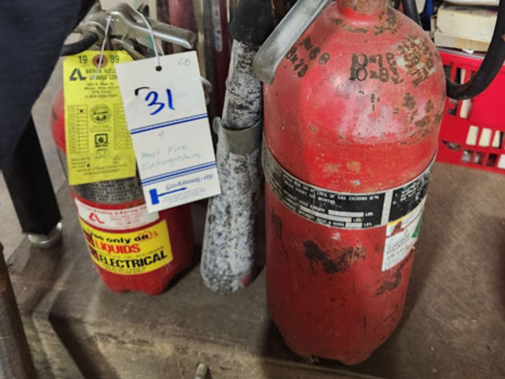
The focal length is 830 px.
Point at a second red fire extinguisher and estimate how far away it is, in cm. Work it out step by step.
Position in the image: (121, 200)
Endpoints: (100, 10), (140, 291)
Apparent span = sqrt((140 - 100)^2 + (291 - 10)^2) = 284 px
Physical span ≈ 32.0 cm
Distance = focal length * physical span / apparent span = 830 * 32.0 / 284 = 93.5 cm
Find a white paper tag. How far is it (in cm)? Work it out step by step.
Position in the image: (169, 129)
Endpoints: (155, 58), (183, 202)
Apparent span = sqrt((183 - 155)^2 + (202 - 58)^2) = 147 px
Physical span ≈ 15.6 cm
Distance = focal length * physical span / apparent span = 830 * 15.6 / 147 = 88.1 cm
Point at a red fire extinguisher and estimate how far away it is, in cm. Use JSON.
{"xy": [355, 68], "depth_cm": 75.6}
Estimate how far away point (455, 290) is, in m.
1.019
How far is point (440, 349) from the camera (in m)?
0.958
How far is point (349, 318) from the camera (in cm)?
88.9
